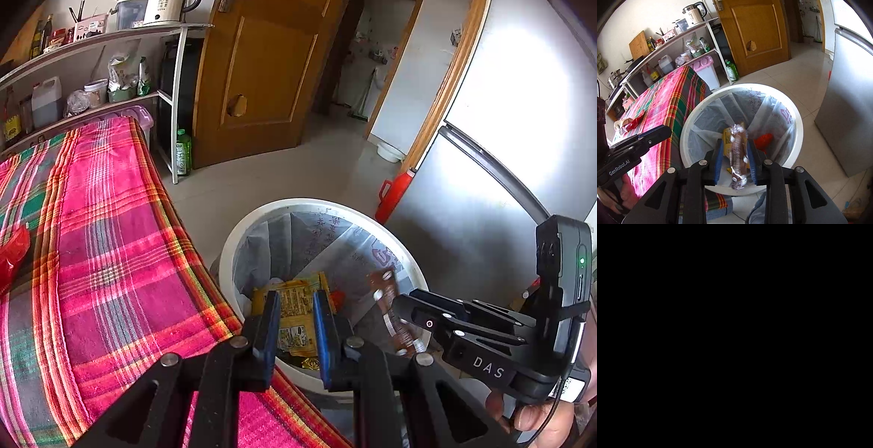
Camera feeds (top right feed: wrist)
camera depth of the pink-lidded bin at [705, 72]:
37.9 inches
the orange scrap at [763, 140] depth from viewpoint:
10.9 inches
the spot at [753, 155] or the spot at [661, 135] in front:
the spot at [753, 155]
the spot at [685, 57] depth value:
38.0 inches
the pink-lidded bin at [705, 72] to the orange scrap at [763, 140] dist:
36.2 inches
